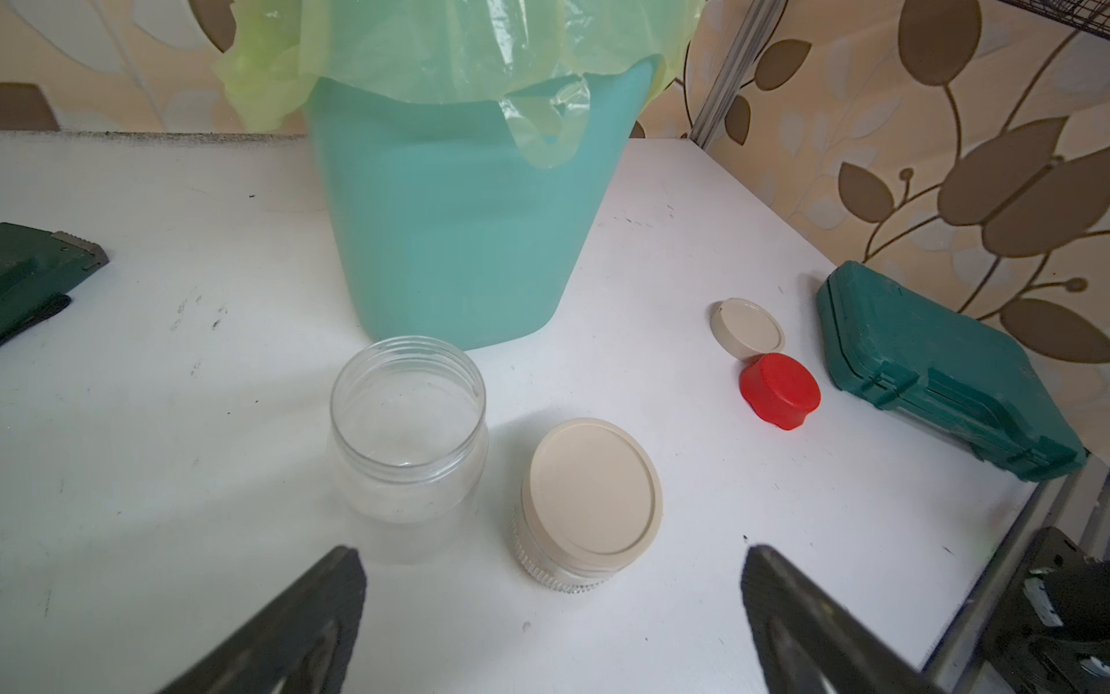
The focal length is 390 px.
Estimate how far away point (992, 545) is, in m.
0.357
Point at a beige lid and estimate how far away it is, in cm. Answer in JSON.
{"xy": [592, 489], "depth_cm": 21.7}
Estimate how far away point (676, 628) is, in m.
0.250
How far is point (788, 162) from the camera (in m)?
0.714
